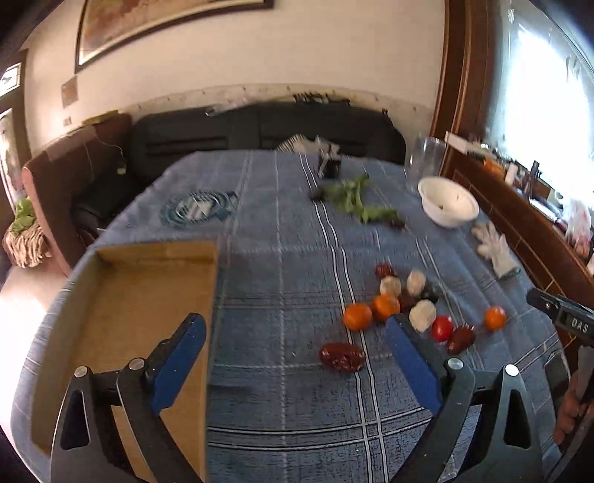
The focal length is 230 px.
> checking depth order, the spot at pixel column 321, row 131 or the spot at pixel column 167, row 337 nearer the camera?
the spot at pixel column 167, row 337
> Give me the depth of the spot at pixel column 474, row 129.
816 mm
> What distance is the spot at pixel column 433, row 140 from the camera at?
445 mm
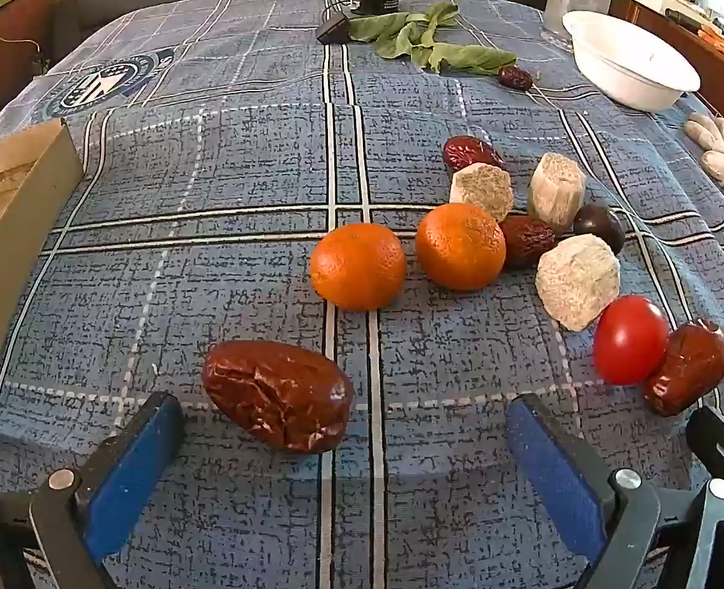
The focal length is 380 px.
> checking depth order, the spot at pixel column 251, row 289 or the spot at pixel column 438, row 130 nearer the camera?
the spot at pixel column 251, row 289
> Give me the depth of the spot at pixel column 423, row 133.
187 mm
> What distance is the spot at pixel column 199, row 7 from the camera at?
400 mm
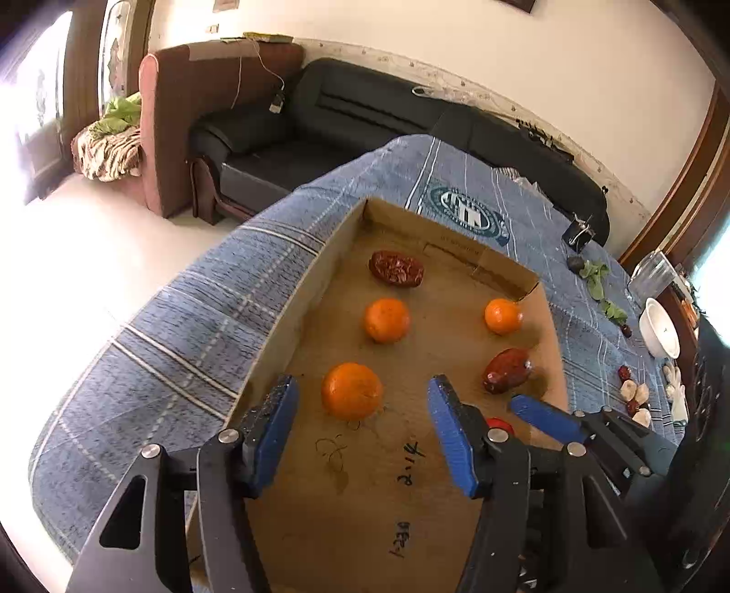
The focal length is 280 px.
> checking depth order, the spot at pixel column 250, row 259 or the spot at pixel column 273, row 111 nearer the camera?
the spot at pixel column 250, row 259
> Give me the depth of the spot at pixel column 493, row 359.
192 mm
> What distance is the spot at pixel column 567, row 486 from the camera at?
49 mm
